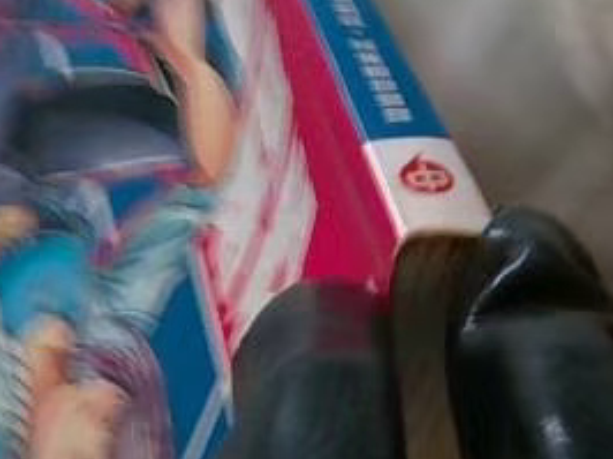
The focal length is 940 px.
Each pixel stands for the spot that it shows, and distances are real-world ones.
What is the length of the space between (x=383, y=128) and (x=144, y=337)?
75 mm

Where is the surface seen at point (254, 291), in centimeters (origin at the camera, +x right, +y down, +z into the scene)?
(-0.8, 1.0, 14.3)

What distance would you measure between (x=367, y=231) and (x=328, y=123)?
0.028m

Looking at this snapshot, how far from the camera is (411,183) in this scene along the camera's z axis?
0.329ft

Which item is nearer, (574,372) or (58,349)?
(574,372)

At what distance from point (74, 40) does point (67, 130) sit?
25mm

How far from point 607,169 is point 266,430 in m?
0.119

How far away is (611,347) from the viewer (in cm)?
7.2

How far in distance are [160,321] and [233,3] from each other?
0.062 m

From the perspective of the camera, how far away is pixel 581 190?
0.548ft

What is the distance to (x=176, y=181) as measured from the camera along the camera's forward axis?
17.8 centimetres

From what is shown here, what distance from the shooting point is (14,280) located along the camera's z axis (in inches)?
8.07

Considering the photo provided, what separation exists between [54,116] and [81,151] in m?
0.016

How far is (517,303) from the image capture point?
0.080m

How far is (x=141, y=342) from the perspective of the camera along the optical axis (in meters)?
0.168

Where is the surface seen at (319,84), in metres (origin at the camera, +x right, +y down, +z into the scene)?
(0.002, -0.021, 0.133)

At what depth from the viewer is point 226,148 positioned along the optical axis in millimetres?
167

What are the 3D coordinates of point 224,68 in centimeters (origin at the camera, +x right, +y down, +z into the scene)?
(-1.5, -3.0, 17.6)

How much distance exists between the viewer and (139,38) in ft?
0.675
